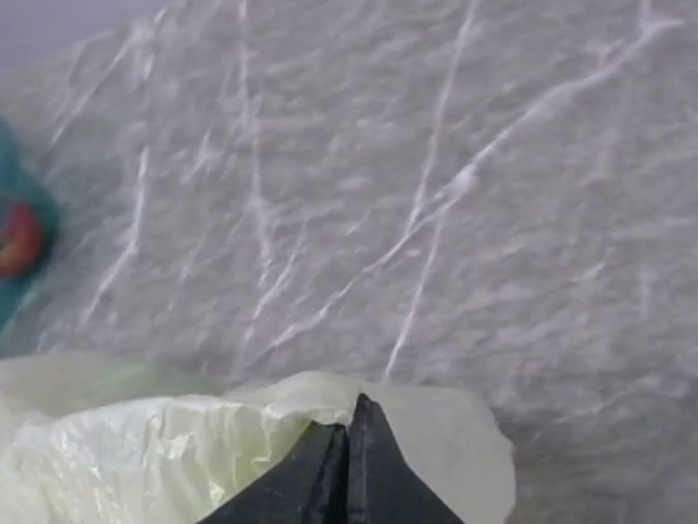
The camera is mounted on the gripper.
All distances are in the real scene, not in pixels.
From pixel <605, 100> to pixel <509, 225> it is 0.092 m.
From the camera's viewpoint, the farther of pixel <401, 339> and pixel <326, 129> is pixel <326, 129>.
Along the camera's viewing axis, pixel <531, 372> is 0.360 m out.
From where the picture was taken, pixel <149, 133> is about 0.611 m away.
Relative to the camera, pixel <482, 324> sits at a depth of 0.386 m.
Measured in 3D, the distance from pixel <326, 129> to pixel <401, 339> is 0.178 m.
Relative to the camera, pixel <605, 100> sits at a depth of 0.416 m.
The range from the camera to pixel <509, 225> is 0.407 m.
